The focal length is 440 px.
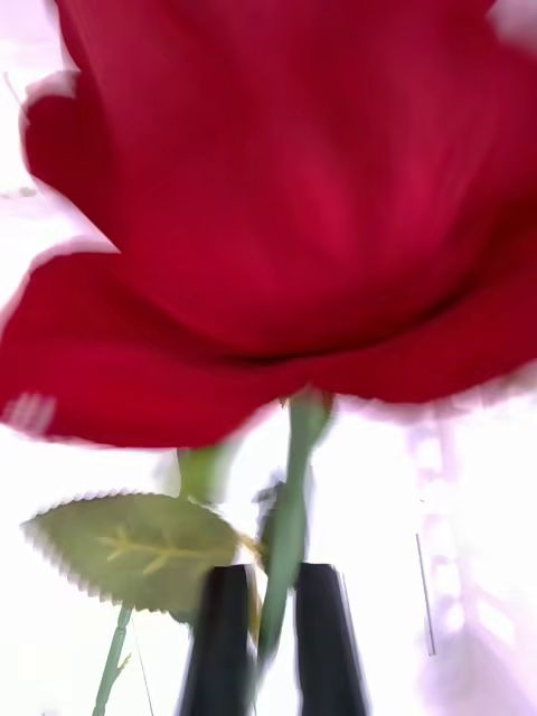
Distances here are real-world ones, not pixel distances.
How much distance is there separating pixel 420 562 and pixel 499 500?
6.3 cm

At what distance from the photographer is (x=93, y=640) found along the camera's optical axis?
21.7 centimetres

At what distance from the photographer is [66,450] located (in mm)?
209

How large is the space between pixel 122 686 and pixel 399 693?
15.4 centimetres

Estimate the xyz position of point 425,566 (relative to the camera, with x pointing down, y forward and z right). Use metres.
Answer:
(0.118, 0.249, 0.093)

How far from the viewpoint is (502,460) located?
0.683ft

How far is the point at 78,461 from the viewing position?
211 millimetres

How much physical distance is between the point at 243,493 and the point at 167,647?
0.087 meters

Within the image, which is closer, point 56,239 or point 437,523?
point 56,239

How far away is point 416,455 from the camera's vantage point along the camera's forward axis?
0.246 metres

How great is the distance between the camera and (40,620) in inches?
8.31

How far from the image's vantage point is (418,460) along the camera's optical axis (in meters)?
0.246

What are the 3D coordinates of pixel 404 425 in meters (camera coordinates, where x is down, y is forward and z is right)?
(0.037, 0.245, 0.079)

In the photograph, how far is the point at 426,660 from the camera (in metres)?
0.250

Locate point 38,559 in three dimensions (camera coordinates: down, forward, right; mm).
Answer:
(96, 209, -108)

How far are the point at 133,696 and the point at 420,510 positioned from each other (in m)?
0.178

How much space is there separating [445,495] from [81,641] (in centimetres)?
20.5

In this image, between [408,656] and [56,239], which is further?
[408,656]

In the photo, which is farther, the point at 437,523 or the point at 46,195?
the point at 437,523

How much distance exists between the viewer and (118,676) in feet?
0.711

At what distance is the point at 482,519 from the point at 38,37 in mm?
322
